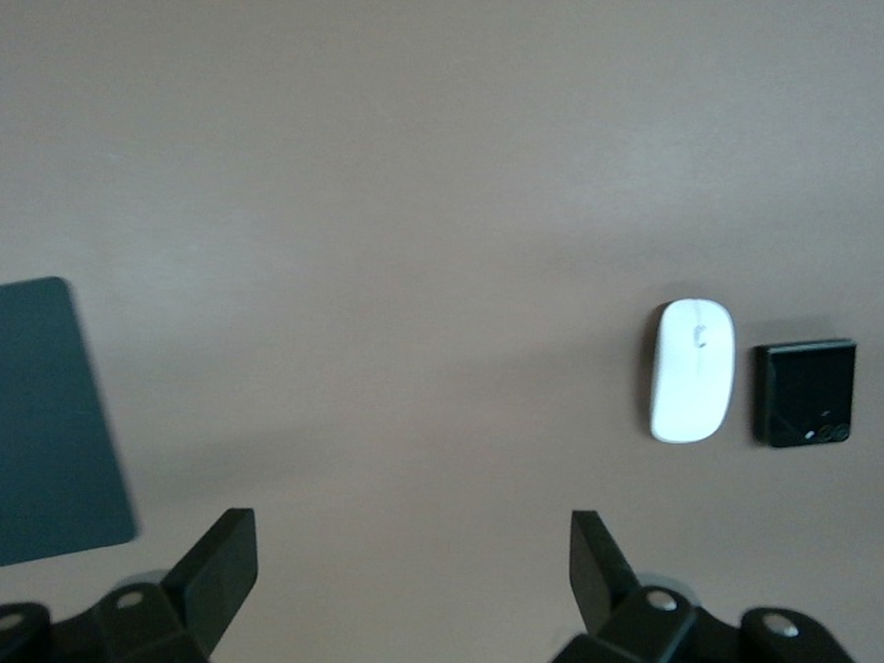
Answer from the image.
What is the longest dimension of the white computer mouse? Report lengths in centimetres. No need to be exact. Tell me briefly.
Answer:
It's 11 cm long.
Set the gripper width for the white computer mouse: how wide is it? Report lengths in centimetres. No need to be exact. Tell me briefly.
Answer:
I'd say 6 cm.
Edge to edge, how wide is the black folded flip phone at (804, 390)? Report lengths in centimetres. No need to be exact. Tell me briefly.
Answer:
Around 7 cm across.
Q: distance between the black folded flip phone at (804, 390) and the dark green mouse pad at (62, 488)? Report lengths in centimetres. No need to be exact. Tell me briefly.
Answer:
Estimated: 58 cm.
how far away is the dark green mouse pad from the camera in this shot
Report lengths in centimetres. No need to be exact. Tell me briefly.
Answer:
Close to 40 cm.
